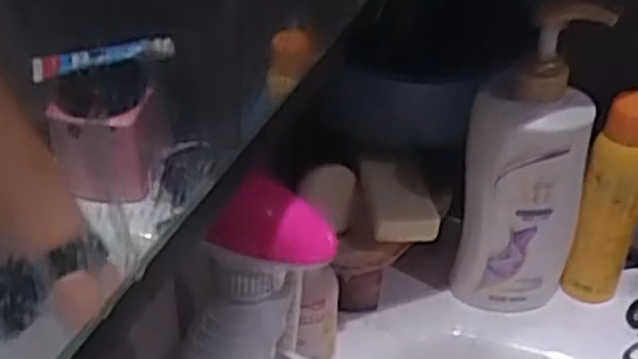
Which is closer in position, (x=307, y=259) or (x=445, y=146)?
(x=307, y=259)

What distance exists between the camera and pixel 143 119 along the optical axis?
2.511 ft

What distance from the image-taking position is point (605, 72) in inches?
24.90

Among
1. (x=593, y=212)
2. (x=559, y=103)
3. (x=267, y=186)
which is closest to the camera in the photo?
(x=267, y=186)

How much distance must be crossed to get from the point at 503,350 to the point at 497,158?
167 millimetres

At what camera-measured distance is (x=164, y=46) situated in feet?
2.437

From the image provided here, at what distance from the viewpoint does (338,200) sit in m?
0.700

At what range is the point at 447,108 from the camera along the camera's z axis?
651 millimetres

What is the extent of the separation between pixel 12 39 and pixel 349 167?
0.491 metres

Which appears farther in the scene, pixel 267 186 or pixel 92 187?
pixel 92 187

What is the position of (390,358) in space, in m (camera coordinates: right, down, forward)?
(0.056, 0.140, 0.648)

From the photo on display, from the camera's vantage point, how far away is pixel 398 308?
67.0 centimetres

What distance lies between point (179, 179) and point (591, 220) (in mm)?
357

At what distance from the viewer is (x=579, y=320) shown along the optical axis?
67.0 centimetres

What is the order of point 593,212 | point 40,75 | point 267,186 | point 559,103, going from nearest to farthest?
point 267,186
point 559,103
point 593,212
point 40,75

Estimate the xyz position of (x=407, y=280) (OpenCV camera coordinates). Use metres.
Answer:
(0.074, 0.085, 0.693)

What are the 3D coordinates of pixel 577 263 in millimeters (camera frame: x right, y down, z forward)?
(200, 66, 655)

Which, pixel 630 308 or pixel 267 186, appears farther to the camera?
pixel 630 308

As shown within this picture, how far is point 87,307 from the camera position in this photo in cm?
60.9

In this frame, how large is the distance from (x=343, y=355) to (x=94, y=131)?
0.969 feet

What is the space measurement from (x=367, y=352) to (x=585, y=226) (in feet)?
0.625

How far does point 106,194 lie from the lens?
766mm

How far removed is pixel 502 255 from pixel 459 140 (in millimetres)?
104
